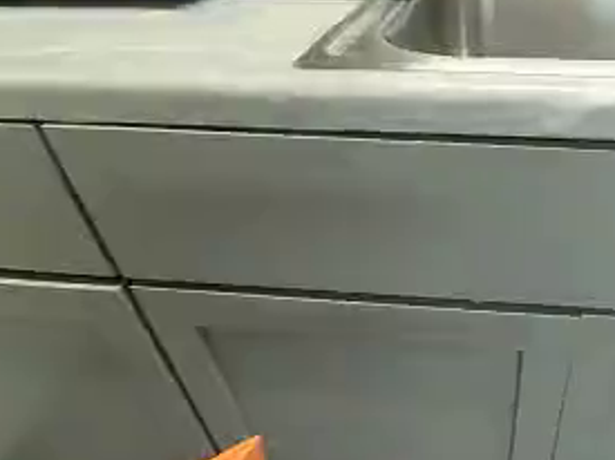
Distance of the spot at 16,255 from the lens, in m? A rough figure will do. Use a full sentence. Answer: Seen from the camera, the spot at 16,255 lies at a depth of 0.63m.
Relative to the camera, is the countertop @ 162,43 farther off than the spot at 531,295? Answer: Yes.
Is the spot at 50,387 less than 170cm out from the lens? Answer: Yes.
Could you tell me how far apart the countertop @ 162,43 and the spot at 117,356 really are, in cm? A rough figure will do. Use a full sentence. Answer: The spot at 117,356 lies at a distance from the countertop @ 162,43 of about 35cm.
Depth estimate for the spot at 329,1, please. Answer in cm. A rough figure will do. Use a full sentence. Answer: Looking through the camera, the spot at 329,1 is about 64cm away.
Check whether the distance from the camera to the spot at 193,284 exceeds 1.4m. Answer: No.
